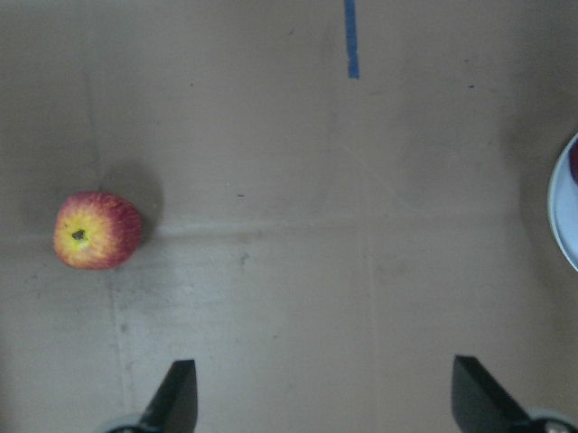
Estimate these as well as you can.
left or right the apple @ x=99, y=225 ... left
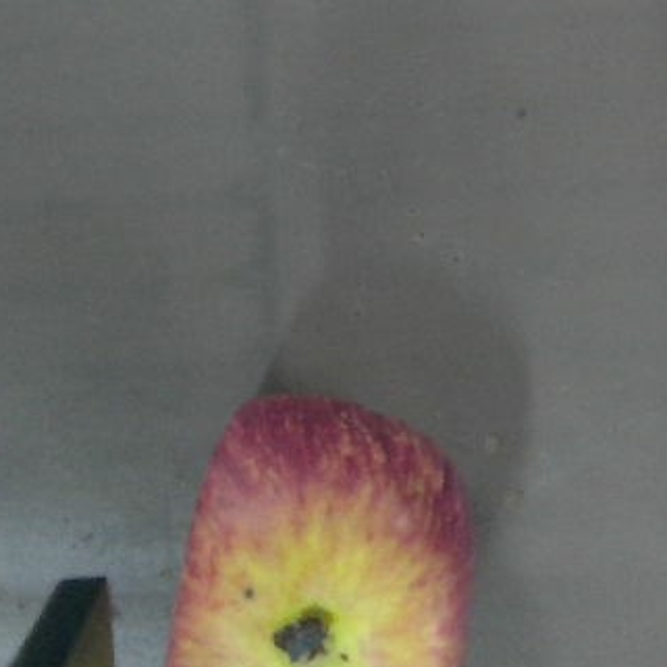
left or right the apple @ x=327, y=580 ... left
